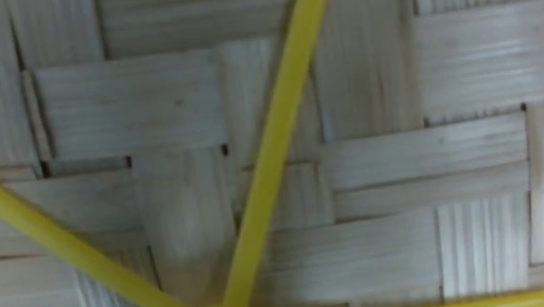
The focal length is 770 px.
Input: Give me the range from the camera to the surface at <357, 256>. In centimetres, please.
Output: Looking through the camera, the surface at <357, 256> is about 12.4cm away.
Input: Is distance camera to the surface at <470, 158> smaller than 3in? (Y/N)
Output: N
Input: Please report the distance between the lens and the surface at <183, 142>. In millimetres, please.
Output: The surface at <183, 142> has a depth from the camera of 122mm.
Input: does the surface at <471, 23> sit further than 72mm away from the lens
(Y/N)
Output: Y
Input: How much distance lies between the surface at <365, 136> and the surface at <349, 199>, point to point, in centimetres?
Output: Taking depth into account, the surface at <365, 136> and the surface at <349, 199> are 1.0cm apart.
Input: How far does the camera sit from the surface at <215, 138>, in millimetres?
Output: From the lens, the surface at <215, 138> is about 122mm away.
